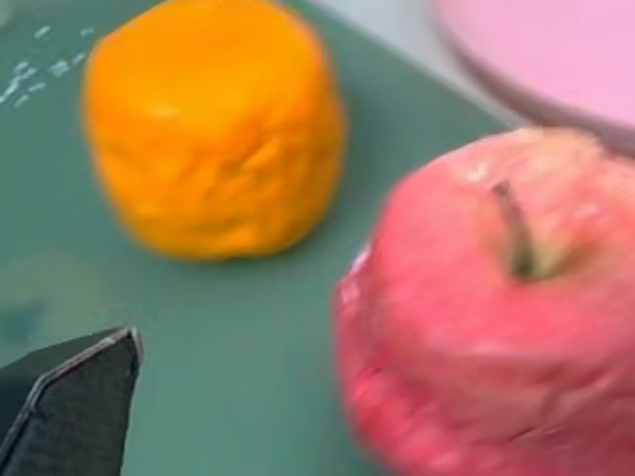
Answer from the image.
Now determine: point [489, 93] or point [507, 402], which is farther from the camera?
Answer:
Of point [489, 93] and point [507, 402], the more remote from the camera is point [489, 93].
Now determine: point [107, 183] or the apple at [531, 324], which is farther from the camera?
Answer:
Of point [107, 183] and the apple at [531, 324], the more remote from the camera is point [107, 183].
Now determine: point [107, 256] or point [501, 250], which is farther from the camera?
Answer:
Of point [107, 256] and point [501, 250], the more remote from the camera is point [107, 256].
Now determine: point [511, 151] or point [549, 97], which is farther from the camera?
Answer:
Of point [511, 151] and point [549, 97], the more remote from the camera is point [549, 97].
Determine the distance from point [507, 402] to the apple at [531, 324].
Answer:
Measured in 3D, the distance from point [507, 402] to the apple at [531, 324] is 0.015 metres.
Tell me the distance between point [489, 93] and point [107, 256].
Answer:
Point [489, 93] and point [107, 256] are 0.138 metres apart.
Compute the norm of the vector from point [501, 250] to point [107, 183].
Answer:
Point [501, 250] and point [107, 183] are 0.115 metres apart.
